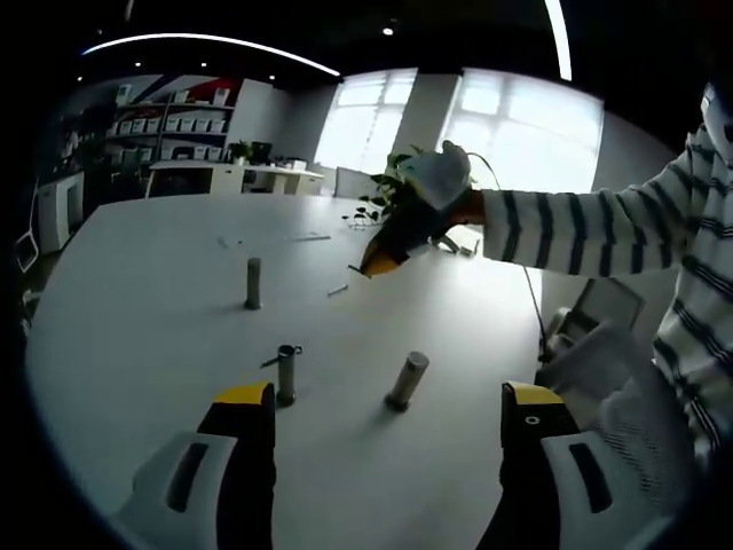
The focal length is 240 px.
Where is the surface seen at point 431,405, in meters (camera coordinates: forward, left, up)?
(0.234, -0.049, -0.133)

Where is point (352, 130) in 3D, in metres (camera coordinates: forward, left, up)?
(3.297, 0.520, 2.374)

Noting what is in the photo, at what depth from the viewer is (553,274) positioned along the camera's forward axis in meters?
1.970

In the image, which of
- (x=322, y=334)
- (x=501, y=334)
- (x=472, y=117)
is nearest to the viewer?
(x=322, y=334)

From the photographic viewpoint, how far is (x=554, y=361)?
1.046 feet

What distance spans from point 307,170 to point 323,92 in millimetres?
1664

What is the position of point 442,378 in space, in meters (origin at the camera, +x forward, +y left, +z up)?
(0.276, -0.070, -0.120)

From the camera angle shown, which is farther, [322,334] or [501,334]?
[501,334]

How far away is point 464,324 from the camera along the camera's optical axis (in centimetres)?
41.8

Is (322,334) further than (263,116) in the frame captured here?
No

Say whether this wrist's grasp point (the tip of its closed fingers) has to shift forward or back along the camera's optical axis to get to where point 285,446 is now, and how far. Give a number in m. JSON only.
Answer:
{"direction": "forward", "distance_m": 0.032}

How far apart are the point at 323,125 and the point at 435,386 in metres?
4.563

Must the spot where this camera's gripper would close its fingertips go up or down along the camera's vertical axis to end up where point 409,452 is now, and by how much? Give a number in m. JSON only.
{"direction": "down", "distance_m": 0.092}

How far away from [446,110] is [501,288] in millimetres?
2580

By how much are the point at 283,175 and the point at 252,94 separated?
2.595 meters

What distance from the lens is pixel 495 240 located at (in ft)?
0.966

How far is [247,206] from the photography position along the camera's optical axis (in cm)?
70.8

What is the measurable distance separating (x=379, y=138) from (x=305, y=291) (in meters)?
3.347

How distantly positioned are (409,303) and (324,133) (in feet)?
14.061

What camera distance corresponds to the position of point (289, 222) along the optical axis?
663 mm

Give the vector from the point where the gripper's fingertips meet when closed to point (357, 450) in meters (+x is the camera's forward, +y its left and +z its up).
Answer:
(0.050, 0.026, -0.082)

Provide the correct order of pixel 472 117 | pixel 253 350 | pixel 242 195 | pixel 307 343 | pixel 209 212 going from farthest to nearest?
1. pixel 472 117
2. pixel 242 195
3. pixel 209 212
4. pixel 307 343
5. pixel 253 350

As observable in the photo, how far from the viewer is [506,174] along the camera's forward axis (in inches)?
83.85

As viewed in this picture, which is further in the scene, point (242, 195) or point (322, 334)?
point (242, 195)

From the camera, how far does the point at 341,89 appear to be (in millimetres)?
3312

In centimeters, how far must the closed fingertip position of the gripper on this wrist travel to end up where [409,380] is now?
9.2

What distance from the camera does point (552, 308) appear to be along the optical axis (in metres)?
2.005
